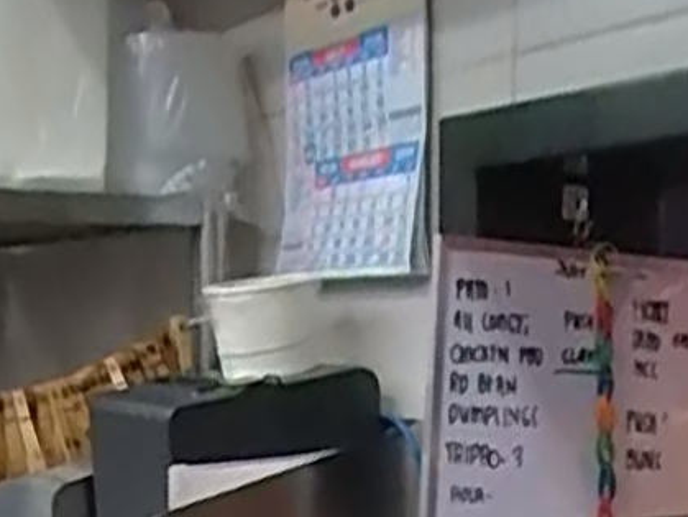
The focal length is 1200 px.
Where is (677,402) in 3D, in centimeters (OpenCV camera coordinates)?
(28.5, 12.3, 101.4)

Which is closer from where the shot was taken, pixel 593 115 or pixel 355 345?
pixel 593 115

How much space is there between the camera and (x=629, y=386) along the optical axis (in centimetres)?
96.8

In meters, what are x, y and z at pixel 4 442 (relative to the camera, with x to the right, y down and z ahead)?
(-0.294, 0.159, 1.039)

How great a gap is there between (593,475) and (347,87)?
0.392m

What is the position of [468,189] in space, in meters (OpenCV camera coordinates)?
(0.096, -0.053, 0.921)

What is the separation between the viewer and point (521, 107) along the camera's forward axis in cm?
86.1

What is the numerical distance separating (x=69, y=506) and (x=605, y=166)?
1.689 ft

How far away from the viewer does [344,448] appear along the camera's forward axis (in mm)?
929

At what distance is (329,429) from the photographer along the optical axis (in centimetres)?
92.3

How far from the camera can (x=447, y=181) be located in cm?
94.1

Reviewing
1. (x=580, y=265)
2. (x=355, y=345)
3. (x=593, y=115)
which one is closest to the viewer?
(x=593, y=115)

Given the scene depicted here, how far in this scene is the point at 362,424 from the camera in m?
0.941

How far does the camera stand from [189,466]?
2.823 ft

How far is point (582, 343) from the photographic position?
936mm

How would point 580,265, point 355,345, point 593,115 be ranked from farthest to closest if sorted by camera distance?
1. point 355,345
2. point 580,265
3. point 593,115

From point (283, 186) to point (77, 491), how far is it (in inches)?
13.38

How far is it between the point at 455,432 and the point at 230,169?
403 mm

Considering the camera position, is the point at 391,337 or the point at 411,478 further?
the point at 391,337

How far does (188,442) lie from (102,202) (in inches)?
11.58

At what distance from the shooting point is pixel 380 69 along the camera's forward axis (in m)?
1.023

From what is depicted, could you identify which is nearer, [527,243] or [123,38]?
[527,243]

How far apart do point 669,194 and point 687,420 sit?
199mm
